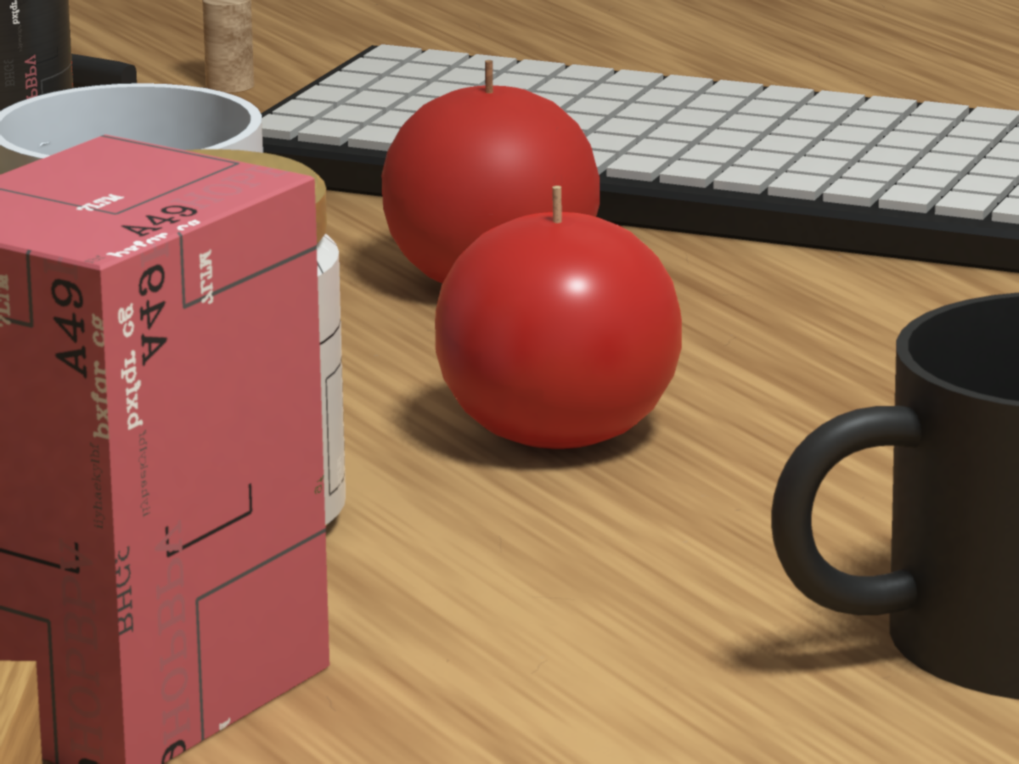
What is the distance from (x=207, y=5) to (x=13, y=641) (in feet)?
1.834

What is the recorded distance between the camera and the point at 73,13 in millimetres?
1582

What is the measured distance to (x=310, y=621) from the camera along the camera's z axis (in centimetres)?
98.7

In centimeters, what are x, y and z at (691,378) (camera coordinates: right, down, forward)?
(5.4, -0.1, 118.8)

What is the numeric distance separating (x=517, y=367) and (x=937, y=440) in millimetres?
169

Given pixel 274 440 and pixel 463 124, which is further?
pixel 463 124

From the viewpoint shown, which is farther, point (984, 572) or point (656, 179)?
point (656, 179)

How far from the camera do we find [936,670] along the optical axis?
0.988 m

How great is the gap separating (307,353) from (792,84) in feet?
1.787

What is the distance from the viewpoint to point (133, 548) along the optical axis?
0.921 metres

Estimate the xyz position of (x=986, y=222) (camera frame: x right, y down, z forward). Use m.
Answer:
(0.153, -0.051, 1.278)

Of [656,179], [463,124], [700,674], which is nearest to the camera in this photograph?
[700,674]

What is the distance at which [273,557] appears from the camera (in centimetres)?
96.9

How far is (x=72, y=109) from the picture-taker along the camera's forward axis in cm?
116.2

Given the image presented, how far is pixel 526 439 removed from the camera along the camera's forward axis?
112.1 cm

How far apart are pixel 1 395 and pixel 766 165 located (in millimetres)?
461

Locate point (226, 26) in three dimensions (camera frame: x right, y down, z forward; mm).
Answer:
(-104, -131, 1466)

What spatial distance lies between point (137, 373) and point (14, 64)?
47.2cm

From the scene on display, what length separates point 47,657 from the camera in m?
0.939

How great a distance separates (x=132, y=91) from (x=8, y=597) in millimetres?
263

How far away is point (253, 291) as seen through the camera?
94.1 cm

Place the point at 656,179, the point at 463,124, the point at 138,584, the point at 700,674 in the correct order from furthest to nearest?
the point at 656,179, the point at 463,124, the point at 700,674, the point at 138,584
